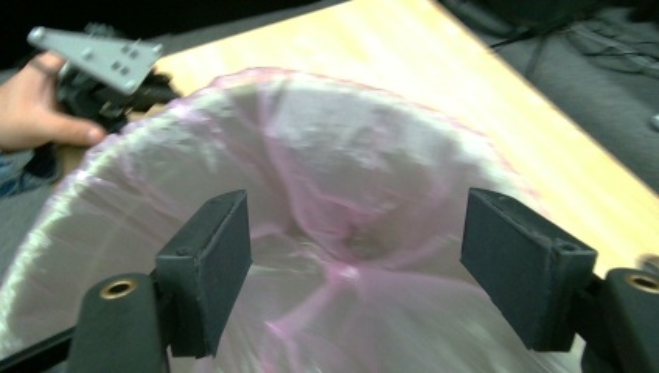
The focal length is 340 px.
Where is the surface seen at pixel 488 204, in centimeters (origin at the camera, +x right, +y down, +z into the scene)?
(4.4, 0.5, 9.1)

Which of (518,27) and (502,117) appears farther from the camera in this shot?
(518,27)

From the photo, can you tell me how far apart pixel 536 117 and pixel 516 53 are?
1.277m

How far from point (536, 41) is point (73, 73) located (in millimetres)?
1783

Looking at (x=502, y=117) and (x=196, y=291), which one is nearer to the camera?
(x=196, y=291)

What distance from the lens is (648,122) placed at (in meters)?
1.306

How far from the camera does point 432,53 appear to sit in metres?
0.495

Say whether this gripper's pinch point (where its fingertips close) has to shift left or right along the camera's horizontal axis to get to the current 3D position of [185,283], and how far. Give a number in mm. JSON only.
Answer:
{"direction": "left", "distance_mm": 38}

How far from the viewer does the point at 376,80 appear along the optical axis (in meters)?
0.462

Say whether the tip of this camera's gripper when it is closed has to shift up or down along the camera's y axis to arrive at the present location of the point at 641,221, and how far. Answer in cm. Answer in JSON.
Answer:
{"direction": "down", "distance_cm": 3.0}

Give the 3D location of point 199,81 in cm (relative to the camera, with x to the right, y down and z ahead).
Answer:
(-17.2, -14.2, 45.0)

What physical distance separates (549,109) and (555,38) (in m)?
1.445

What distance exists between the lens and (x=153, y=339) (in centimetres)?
5.2

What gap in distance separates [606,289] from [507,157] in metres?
0.386

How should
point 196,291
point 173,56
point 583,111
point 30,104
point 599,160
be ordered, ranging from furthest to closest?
1. point 583,111
2. point 173,56
3. point 599,160
4. point 30,104
5. point 196,291

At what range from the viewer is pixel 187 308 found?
0.069 meters

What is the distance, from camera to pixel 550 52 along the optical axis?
1.491m

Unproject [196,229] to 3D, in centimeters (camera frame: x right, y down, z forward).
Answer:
(-3.1, 1.0, 7.8)

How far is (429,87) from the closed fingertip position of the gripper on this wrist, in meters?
0.398

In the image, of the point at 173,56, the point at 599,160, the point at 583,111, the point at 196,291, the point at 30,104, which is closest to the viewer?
the point at 196,291

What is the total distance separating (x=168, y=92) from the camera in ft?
1.295

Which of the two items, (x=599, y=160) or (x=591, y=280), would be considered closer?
(x=591, y=280)

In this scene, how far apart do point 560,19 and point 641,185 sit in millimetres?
1397

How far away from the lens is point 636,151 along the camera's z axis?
123.3 centimetres

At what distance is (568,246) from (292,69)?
1.461 ft

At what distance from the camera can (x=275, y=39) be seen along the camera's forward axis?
49.7cm

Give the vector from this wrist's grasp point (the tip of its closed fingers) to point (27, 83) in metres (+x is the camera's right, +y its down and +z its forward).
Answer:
(-0.301, -0.109, 0.212)
